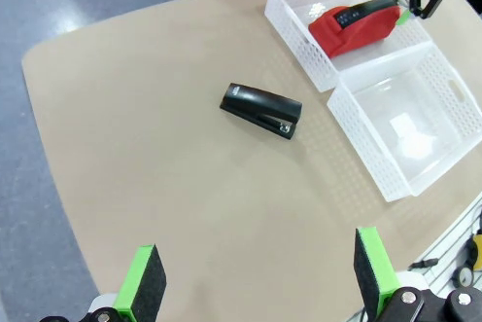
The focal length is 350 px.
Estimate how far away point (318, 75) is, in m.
0.565
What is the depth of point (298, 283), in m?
0.448
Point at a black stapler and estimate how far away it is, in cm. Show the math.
Pixel: (273, 112)
Endpoints: (226, 92), (296, 121)
Size in pixels = √((296 − 226)² + (121 − 92)²) = 76 px
Real size ≈ 10.9 cm
Depth = focal length × real size / size in pixels = 350 × 10.9 / 76 = 50.2 cm
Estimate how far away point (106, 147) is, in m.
0.479
